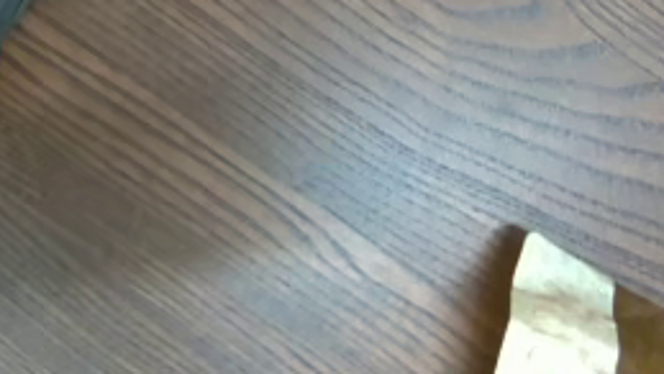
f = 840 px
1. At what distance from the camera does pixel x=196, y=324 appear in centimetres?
34.5 centimetres.
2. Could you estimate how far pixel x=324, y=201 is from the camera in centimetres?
34.7 centimetres.
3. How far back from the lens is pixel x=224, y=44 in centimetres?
33.6 centimetres.
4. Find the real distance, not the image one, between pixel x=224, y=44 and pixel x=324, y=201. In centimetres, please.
7.6 centimetres.
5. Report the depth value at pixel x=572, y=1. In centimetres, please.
35.4 centimetres.
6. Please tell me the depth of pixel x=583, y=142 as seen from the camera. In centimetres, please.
36.0 centimetres.
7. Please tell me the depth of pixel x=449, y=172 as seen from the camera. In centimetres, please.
35.3 centimetres.
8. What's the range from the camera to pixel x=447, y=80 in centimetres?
35.0 centimetres.
